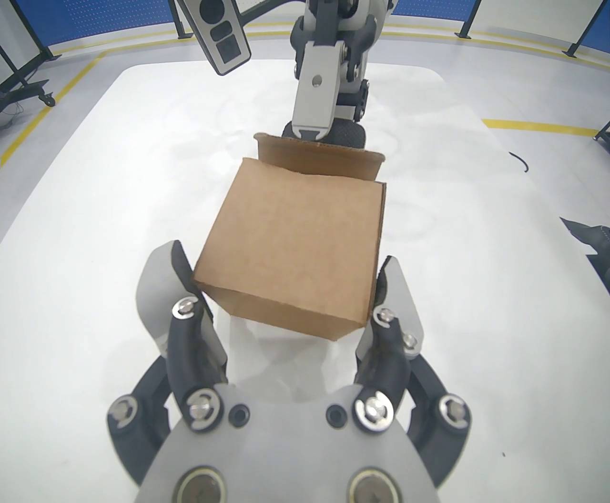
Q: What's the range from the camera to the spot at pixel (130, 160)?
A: 26.1 centimeters.
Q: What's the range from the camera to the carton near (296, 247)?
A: 10.4 centimeters.
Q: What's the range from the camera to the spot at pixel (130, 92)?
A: 34.6 centimeters.
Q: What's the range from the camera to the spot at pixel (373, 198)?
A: 12.0 centimeters.
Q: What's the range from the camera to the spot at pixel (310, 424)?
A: 5.6 centimeters.
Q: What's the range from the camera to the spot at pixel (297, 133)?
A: 11.9 centimeters.
